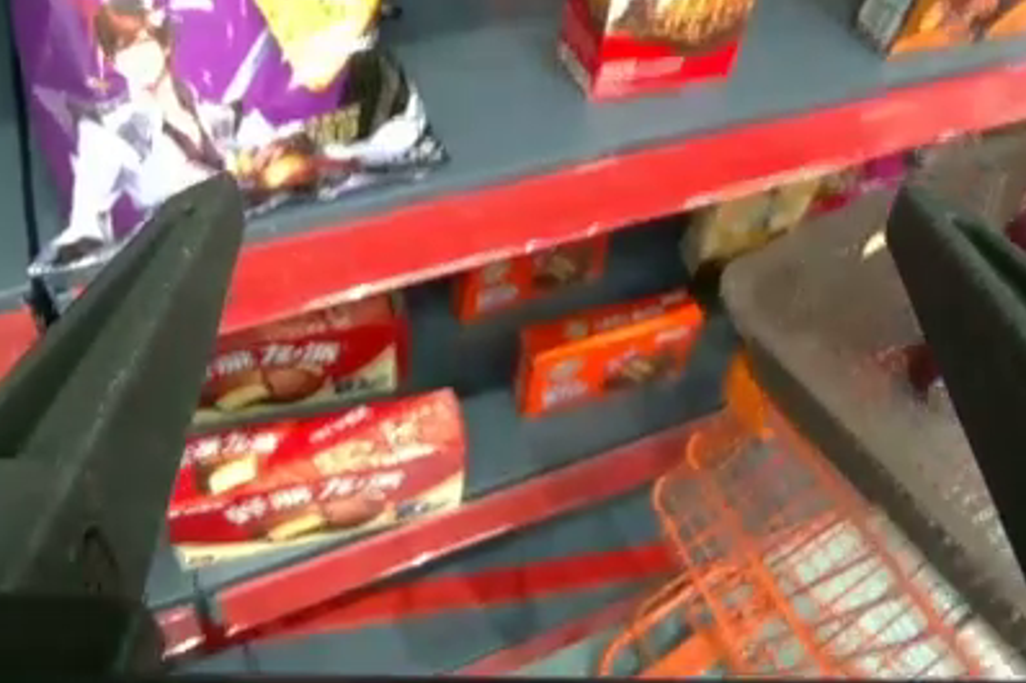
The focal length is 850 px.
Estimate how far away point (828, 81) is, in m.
0.542
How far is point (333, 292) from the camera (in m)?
0.427
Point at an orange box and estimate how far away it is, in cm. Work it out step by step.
Location: (609, 349)
Endpoints: (519, 375), (700, 325)
Apparent span = sqrt((700 - 519)**2 + (375 - 325)**2) = 188 px
Physical span ~ 18.2 cm
Distance = focal length * physical span / apparent span = 850 * 18.2 / 188 = 82.3 cm
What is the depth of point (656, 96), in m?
0.510
